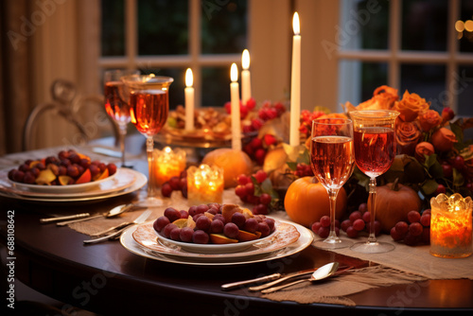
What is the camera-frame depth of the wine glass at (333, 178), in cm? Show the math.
Opposite edges: (331, 118), (331, 249)
Real size parallel to the image plane ≈ 19.7 cm
Size in the image = 249 − 118 = 131 px
Focal length ≈ 1070 px
Depth = focal length × real size ÷ size in the image = 1070 × 19.7 ÷ 131 = 160.9 cm
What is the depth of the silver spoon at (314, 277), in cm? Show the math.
Opposite edges: (262, 293), (338, 262)
Real size parallel to the image plane ≈ 11.5 cm
Size in the image = √((338 − 262)² + (293 − 262)²) = 82 px
Depth = focal length × real size ÷ size in the image = 1070 × 11.5 ÷ 82 = 150.1 cm
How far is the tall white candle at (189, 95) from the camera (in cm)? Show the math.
Opposite edges: (189, 68), (189, 130)
Real size parallel to the image plane ≈ 13.0 cm
Size in the image = 130 − 68 = 62 px
Depth = focal length × real size ÷ size in the image = 1070 × 13.0 ÷ 62 = 224.4 cm
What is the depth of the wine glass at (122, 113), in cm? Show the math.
Opposite edges: (129, 70), (122, 167)
Real size parallel to the image plane ≈ 19.4 cm
Size in the image = √((129 − 122)² + (167 − 70)²) = 97 px
Depth = focal length × real size ÷ size in the image = 1070 × 19.4 ÷ 97 = 214.0 cm
